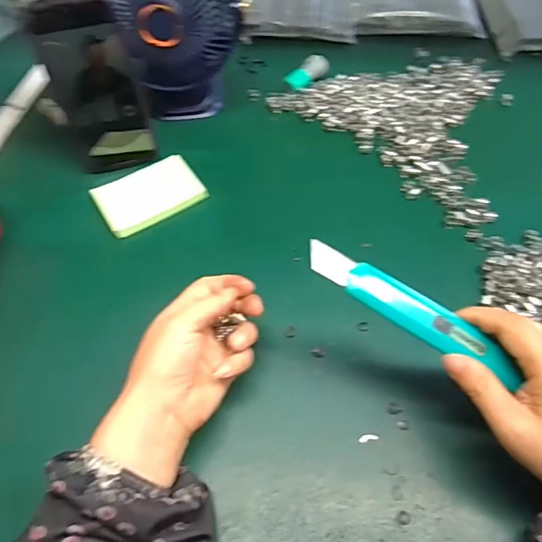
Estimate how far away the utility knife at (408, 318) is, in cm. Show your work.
Edges: (310, 247), (523, 380)
True size across the line of sight ≈ 15.7 cm
Apparent size = sqrt((523 - 310)^2 + (380 - 247)^2) = 251 px
Focal length ≈ 470 px
Distance from the camera = focal length * true size / apparent size = 470 * 15.7 / 251 = 29.4 cm
